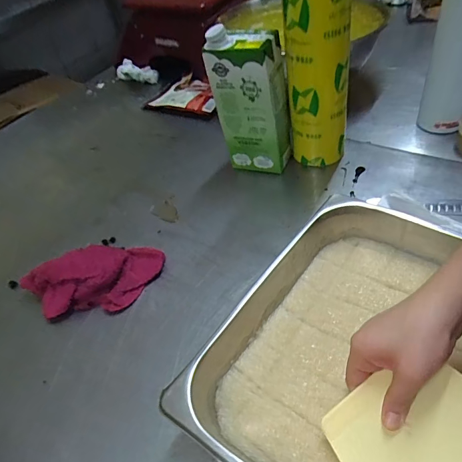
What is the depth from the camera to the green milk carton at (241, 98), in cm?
56.5
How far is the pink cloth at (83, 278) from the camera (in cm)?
49.2
